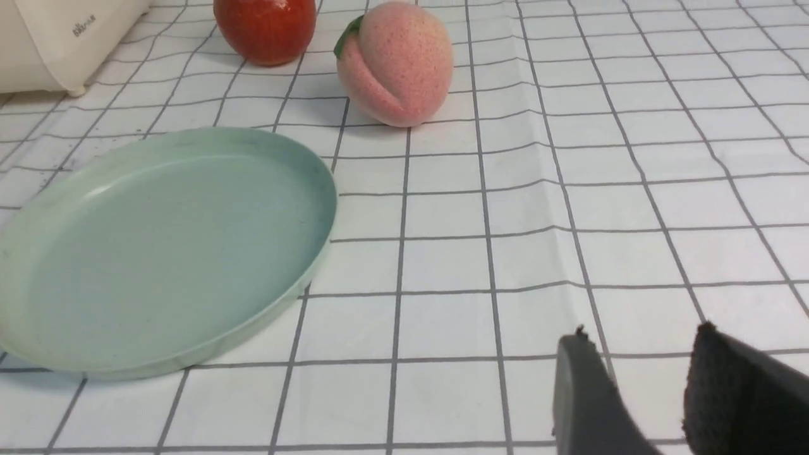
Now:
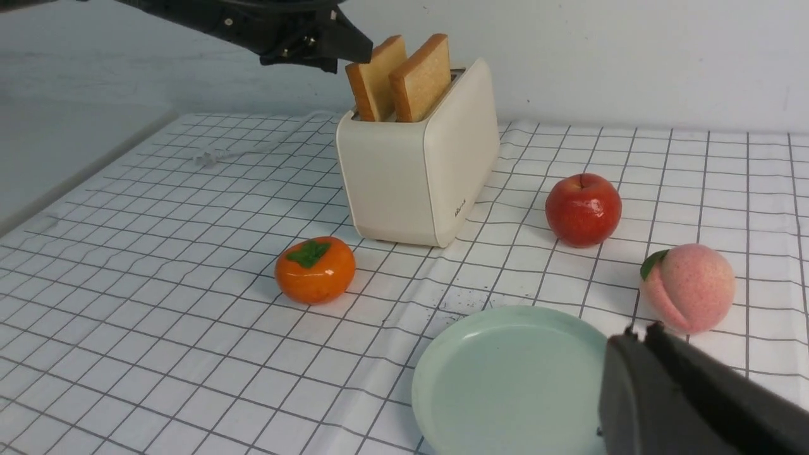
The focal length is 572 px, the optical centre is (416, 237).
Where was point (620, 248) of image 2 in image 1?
[325, 60]
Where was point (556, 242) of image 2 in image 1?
[242, 65]
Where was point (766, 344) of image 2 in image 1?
[498, 123]
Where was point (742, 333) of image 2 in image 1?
[471, 118]
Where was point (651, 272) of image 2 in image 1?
[347, 47]
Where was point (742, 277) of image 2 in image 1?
[466, 64]
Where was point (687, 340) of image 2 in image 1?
[409, 136]
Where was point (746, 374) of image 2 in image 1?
[479, 157]
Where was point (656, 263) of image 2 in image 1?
[352, 34]
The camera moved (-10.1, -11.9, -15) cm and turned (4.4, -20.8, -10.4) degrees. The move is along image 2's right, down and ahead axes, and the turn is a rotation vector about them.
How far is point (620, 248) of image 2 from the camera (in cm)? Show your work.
Same point in image 1: (325, 60)
Lens distortion: small
Corrected for the turn = (325, 60) rotated by (-4.4, 20.8, 10.4) degrees = (564, 110)
Parallax in y = 110 - 248 = -138 px
Pixels from centre = 110 - 237 = -127 px
Depth = (focal length * move down - pixels from centre * move ahead) / parallax = (572 * (-11.9) - (-127) * (-15)) / (-138) = (-6806.8 - 1905) / (-138) = -8711.8 / (-138) = 63.1 cm
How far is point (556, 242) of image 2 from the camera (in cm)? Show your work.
Same point in image 1: (242, 65)
Lens distortion: small
Corrected for the turn = (242, 65) rotated by (-4.4, 20.8, 10.4) degrees = (483, 108)
Parallax in y = 108 - 242 = -134 px
Pixels from centre = 108 - 237 = -129 px
Depth = (focal length * move down - pixels from centre * move ahead) / parallax = (572 * (-11.9) - (-129) * (-15)) / (-134) = (-6806.8 - 1935) / (-134) = -8741.8 / (-134) = 65.2 cm
